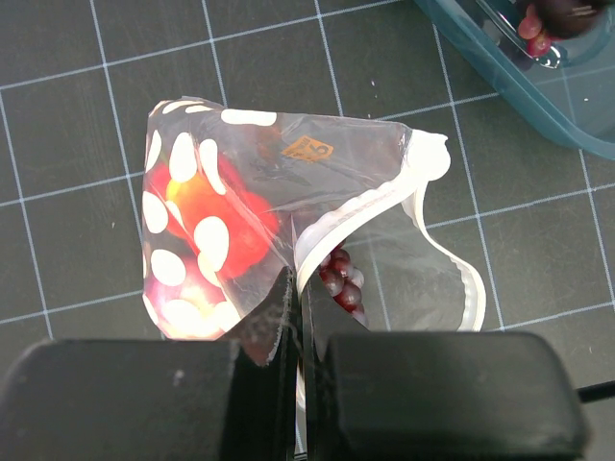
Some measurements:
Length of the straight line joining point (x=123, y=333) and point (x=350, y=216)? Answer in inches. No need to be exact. 12 in
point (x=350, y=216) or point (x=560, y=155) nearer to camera Point (x=350, y=216)
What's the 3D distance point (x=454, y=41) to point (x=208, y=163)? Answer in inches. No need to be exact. 10 in
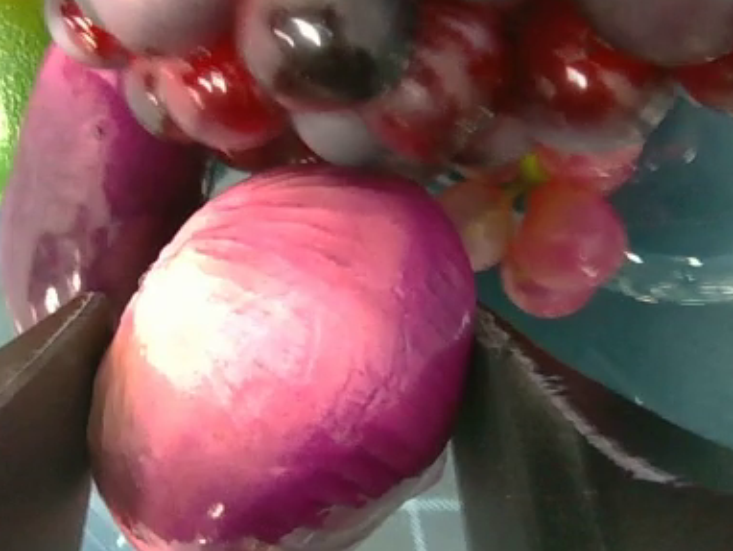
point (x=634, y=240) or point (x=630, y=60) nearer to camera Point (x=630, y=60)
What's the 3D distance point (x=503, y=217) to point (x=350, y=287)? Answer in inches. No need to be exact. 2 in
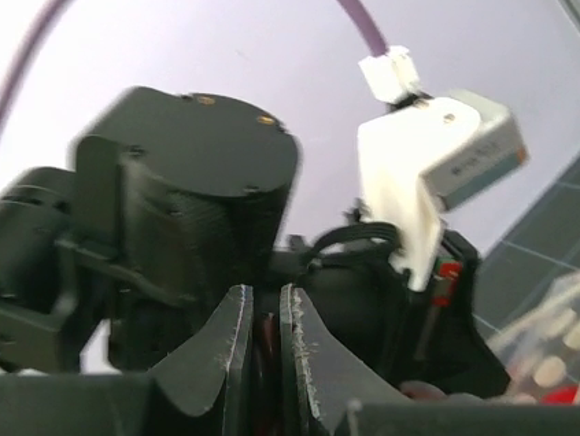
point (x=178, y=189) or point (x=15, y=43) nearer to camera Point (x=178, y=189)
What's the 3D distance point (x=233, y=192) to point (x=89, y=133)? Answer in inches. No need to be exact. 2 in
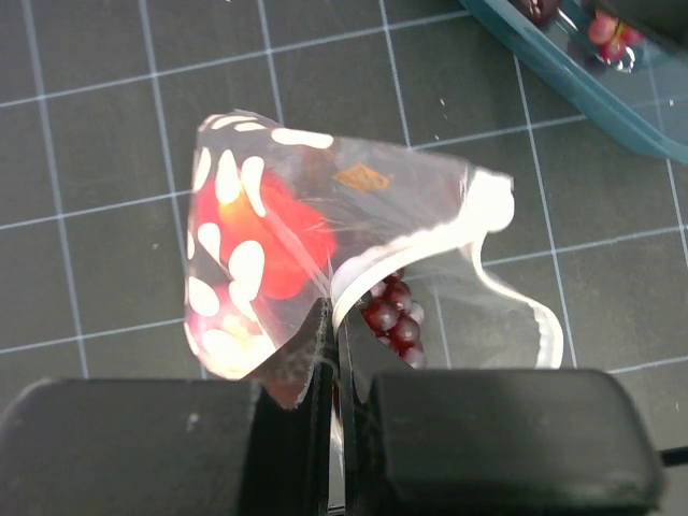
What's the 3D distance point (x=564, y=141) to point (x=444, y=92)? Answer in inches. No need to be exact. 4 in
